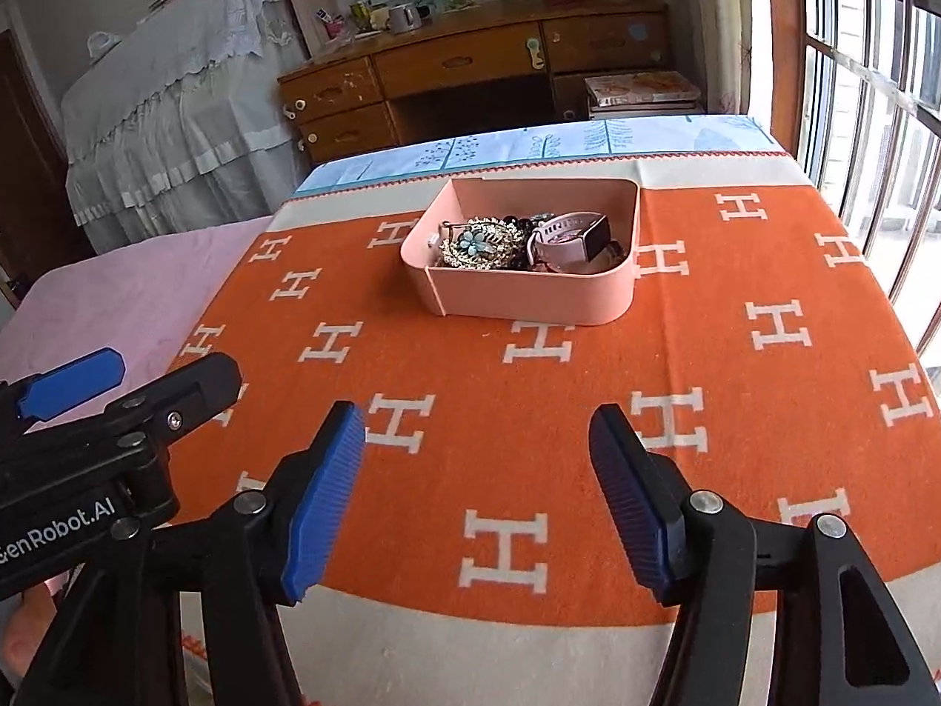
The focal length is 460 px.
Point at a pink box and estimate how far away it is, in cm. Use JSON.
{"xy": [516, 295], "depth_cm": 31.9}
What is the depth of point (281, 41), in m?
1.327
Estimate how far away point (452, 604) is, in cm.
19.9
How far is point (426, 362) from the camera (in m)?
0.329
